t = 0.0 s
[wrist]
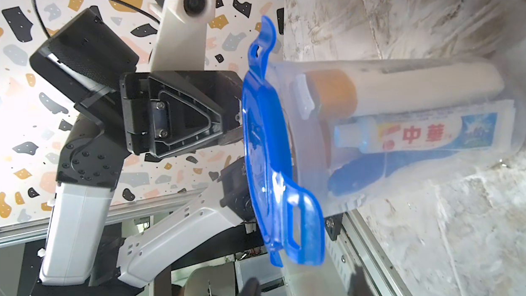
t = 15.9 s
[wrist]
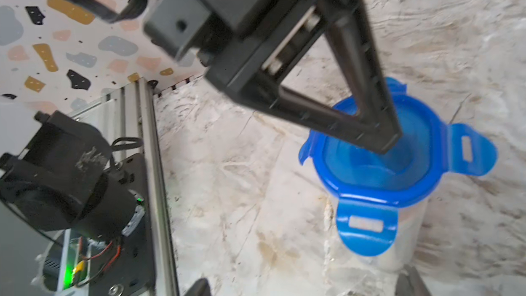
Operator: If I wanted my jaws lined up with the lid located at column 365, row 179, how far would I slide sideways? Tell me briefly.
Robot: It comes to 3.5 cm to the right.
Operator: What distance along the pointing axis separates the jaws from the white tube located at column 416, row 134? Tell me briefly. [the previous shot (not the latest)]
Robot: 7.0 cm.
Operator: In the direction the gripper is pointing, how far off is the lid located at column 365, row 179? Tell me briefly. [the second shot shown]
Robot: About 7.7 cm, forward only.
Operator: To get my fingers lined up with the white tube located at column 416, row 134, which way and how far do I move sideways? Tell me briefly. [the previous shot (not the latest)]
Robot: Should be 5.7 cm to the right.
